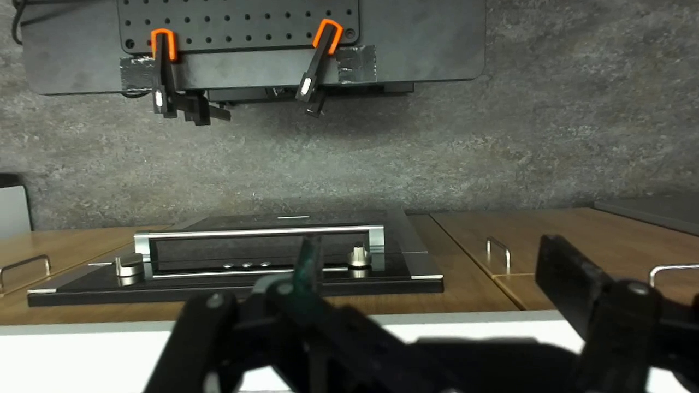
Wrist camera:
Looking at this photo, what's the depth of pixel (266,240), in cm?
73.1 cm

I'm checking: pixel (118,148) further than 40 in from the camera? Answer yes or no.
Yes

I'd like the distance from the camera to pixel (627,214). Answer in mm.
1035 mm

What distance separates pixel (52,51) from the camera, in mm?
534 mm

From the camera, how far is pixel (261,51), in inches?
20.4 in

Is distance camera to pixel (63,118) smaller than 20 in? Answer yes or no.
No

